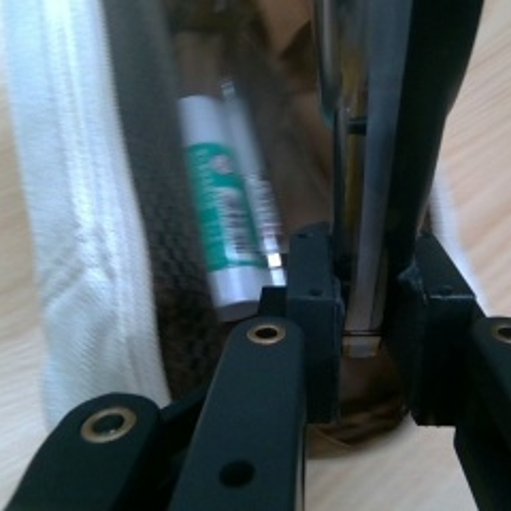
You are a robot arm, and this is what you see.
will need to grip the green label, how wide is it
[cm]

2.0 centimeters.

